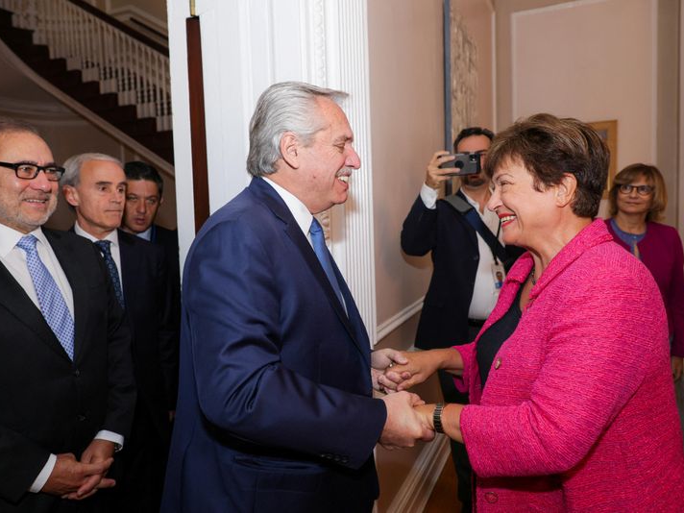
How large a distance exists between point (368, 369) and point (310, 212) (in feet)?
1.49

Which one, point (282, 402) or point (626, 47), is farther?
point (626, 47)

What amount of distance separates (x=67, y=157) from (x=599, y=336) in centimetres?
745

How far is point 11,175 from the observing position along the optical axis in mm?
1549

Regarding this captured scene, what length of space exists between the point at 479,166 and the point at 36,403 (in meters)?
2.03

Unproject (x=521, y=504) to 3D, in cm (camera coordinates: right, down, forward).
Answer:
(45, 63, 132)

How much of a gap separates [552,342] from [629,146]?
511 cm

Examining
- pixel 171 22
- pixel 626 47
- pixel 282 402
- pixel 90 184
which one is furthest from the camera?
pixel 626 47

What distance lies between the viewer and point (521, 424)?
1.11 meters

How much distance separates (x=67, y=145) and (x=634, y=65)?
6989 millimetres

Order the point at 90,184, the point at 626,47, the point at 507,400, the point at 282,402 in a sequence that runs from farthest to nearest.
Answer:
the point at 626,47 → the point at 90,184 → the point at 507,400 → the point at 282,402

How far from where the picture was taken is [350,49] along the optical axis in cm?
197

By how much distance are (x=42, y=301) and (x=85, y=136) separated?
651cm

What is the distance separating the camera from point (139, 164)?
310cm

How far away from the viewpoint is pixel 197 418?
1269mm

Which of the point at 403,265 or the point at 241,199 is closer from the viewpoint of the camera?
the point at 241,199

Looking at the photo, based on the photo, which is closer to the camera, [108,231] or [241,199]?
[241,199]

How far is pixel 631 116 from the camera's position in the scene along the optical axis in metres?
5.36

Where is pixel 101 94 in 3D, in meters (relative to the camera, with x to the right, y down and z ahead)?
(-3.23, -2.17, 6.83)

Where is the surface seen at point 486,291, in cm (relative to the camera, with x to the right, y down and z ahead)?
(72, 18, 260)

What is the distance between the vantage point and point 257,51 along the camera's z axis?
1.82 metres

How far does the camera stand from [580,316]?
3.55 ft

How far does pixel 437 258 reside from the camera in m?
2.68
